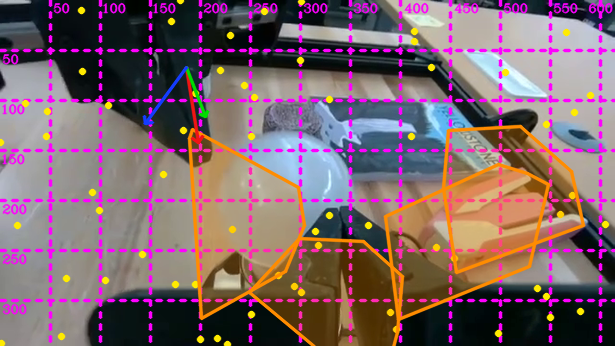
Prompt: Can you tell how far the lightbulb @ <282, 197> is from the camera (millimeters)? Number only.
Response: 118

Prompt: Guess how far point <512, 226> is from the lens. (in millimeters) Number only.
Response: 276

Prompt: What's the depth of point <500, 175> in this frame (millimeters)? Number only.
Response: 345

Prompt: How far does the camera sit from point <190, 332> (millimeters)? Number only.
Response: 35

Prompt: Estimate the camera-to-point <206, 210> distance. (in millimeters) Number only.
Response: 270

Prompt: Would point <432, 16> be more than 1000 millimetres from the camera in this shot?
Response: no

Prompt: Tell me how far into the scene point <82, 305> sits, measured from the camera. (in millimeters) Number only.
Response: 201

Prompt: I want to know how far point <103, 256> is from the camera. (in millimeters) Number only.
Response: 227

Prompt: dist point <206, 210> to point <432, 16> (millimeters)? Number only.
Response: 805

